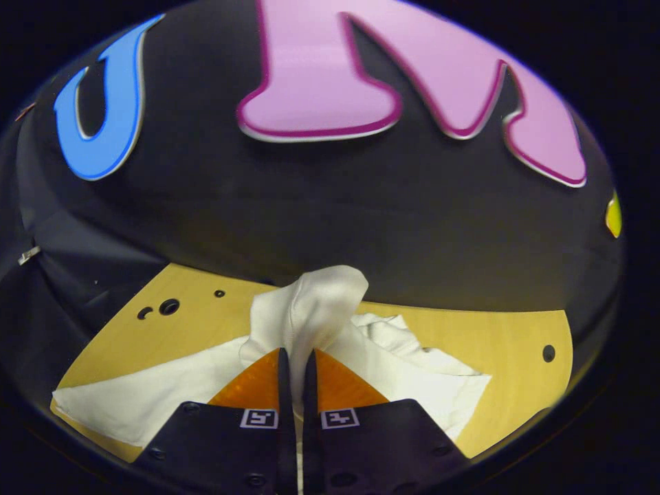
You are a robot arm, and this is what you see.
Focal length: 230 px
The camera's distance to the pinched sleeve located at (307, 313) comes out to 15.4 cm.
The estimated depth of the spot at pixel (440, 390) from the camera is 23.4 cm.
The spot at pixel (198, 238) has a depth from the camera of 31.6 cm.
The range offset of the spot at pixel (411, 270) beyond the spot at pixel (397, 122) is 15.7 cm.
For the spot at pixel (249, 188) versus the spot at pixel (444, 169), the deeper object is the spot at pixel (249, 188).
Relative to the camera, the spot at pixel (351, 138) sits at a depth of 16.0 cm.
